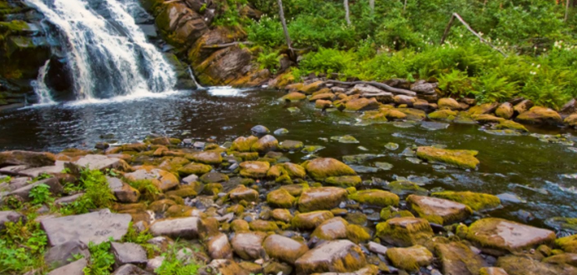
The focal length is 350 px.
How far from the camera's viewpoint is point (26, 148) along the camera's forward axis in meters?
7.76

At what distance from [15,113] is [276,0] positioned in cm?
1541

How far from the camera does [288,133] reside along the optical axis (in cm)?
885

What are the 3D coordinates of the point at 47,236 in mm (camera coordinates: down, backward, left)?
(949, -3328, 2319)

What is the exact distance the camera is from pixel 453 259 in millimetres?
3694

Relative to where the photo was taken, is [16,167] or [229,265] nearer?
[229,265]

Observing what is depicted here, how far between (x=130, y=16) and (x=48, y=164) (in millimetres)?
14032

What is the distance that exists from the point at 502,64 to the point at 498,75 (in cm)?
76

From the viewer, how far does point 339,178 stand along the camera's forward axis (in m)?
5.84

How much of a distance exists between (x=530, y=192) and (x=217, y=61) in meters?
14.3

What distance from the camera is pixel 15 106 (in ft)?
38.8

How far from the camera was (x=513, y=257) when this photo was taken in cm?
378

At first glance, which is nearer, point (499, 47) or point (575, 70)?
point (575, 70)

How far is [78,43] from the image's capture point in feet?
43.9

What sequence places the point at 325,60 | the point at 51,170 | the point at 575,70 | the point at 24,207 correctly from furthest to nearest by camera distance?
1. the point at 325,60
2. the point at 575,70
3. the point at 51,170
4. the point at 24,207

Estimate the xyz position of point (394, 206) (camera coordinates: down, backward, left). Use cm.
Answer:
(92, -492, -141)

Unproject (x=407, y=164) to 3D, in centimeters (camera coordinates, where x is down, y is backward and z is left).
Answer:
(49, -666, -214)

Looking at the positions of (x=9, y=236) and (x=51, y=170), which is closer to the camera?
(x=9, y=236)

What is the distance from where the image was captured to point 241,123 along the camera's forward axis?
393 inches

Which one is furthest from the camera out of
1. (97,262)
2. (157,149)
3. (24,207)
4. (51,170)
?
(157,149)

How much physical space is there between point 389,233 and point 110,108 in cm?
1081

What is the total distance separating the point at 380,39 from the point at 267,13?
813 cm

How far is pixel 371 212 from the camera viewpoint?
480 centimetres
